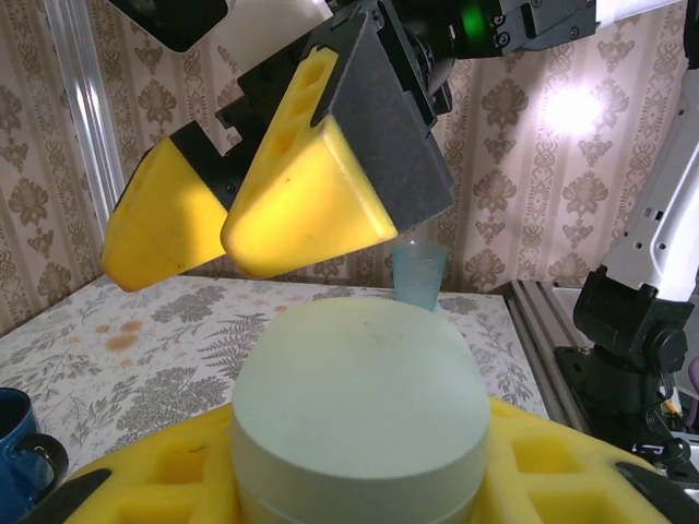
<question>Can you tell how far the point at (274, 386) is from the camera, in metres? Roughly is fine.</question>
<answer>0.06 m</answer>
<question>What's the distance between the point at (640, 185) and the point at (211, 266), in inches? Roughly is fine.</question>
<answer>29 in</answer>
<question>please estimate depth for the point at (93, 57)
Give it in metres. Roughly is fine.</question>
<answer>0.69 m</answer>
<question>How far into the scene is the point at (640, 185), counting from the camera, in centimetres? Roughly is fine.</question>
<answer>65 cm</answer>
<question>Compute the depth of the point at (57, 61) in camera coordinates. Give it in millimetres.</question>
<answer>667 mm</answer>
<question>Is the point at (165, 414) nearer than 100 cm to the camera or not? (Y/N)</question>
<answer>Y</answer>
